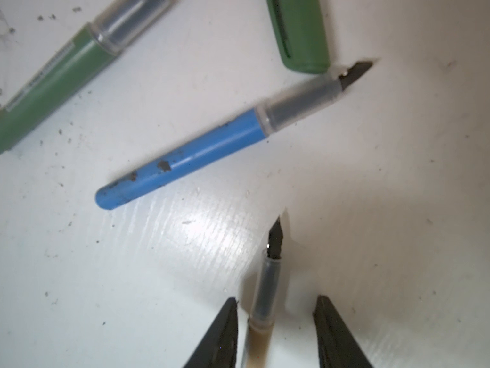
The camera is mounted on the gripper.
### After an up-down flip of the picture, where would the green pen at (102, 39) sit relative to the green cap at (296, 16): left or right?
left

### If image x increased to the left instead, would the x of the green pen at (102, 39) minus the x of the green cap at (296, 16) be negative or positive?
positive

